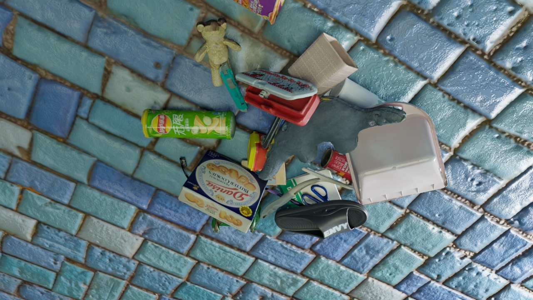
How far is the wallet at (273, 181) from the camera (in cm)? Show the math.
Opposite edges: (241, 165), (285, 168)
True span parallel to the image plane ≈ 11.8 cm
Span in pixels = √((285 - 241)² + (168 - 165)²) = 44 px
Focal length ≈ 380 px
Distance = focal length × true span / span in pixels = 380 × 11.8 / 44 = 101.9 cm
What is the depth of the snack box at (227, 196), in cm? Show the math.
Opposite edges: (186, 175), (256, 213)
True span parallel to the image plane ≈ 19.8 cm
Span in pixels = √((256 - 186)² + (213 - 175)²) = 80 px
Distance = focal length × true span / span in pixels = 380 × 19.8 / 80 = 94.0 cm
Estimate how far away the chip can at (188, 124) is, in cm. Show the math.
Opposite edges: (141, 123), (235, 125)
True span parallel to the image plane ≈ 23.0 cm
Span in pixels = √((235 - 141)² + (125 - 123)²) = 94 px
Distance = focal length × true span / span in pixels = 380 × 23.0 / 94 = 93.0 cm
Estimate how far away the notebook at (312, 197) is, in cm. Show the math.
Opposite edges: (321, 169), (321, 237)
True span parallel to the image plane ≈ 19.3 cm
Span in pixels = 237 - 169 = 68 px
Distance = focal length × true span / span in pixels = 380 × 19.3 / 68 = 107.9 cm
